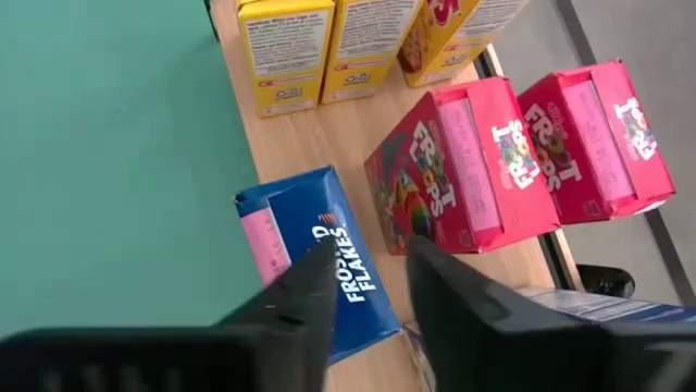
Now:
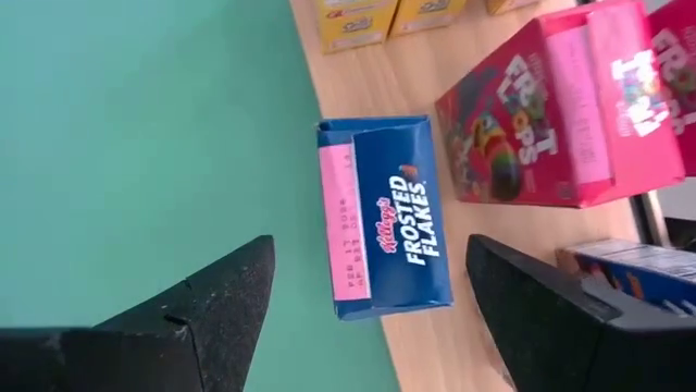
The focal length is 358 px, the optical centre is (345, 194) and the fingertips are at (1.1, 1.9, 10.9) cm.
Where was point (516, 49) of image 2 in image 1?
[418, 116]
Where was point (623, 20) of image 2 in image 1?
[496, 94]
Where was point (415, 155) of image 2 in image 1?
[330, 202]
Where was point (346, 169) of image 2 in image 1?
[269, 232]
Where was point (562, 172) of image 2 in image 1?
[462, 221]
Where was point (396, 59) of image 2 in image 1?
[327, 123]
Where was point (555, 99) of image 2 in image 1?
[449, 158]
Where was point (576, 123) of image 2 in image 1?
[468, 178]
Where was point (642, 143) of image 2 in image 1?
[522, 194]
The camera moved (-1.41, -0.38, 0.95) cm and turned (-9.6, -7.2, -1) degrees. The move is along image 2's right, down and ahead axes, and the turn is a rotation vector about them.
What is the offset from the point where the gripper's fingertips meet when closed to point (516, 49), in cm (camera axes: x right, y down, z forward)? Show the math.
Same point in image 1: (418, 116)
Lens distortion: small
Without the rotation = (418, 116) rotated by (9.6, 7.2, 1) degrees = (474, 48)
Shift in x = 474 − 516 = -42 px
Pixels from centre = 474 − 345 = 129 px
Depth = (focal length × move right − pixels from centre × move ahead) ÷ shift = (358 × (-1.41) − 129 × 0.95) ÷ (-42) = (-504.78 − 122.55) ÷ (-42) = -627.33 ÷ (-42) = 14.9 cm
Right of the camera = (x − centre x) × depth ÷ focal length = (516 − 345) × 14.9 ÷ 358 = 7.1 cm
Down from the camera = (y − centre y) × depth ÷ focal length = (49 − 194) × 14.9 ÷ 358 = -6.0 cm
From the fingertips = (right, down, depth) − fingertips = (7.1, -6.0, 14.9) − (1.1, 1.9, 10.9) = (6.0, -7.9, 4.0) cm
If I closed now, would that point be between the fingertips? no
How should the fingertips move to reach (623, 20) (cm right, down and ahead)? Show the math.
Same point in image 1: (496, 94)
Lens distortion: small
Without the rotation = (496, 94) rotated by (9.6, 7.2, 1) degrees = (567, 19)
Shift in x = 567 − 623 = -56 px
Pixels from centre = 567 − 345 = 222 px
Depth = (focal length × move right − pixels from centre × move ahead) ÷ shift = (358 × (-1.41) − 222 × 0.95) ÷ (-56) = (-504.78 − 210.9) ÷ (-56) = -715.68 ÷ (-56) = 12.8 cm
Right of the camera ≈ 10.1 cm
Down from the camera ≈ -6.3 cm
From the fingertips = (right, down, depth) − fingertips = (10.1, -6.3, 12.8) − (1.1, 1.9, 10.9) = (9.0, -8.2, 1.9) cm
If I closed now, would that point be between the fingertips? no
